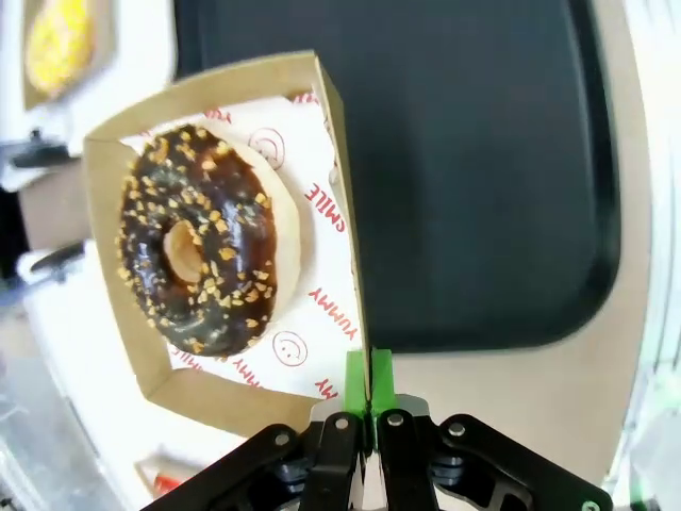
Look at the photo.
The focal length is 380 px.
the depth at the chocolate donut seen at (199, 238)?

Close to 135mm.

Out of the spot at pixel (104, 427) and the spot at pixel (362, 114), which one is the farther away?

It's the spot at pixel (104, 427).

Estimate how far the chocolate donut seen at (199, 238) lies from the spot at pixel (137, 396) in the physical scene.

Around 309mm, point to point.

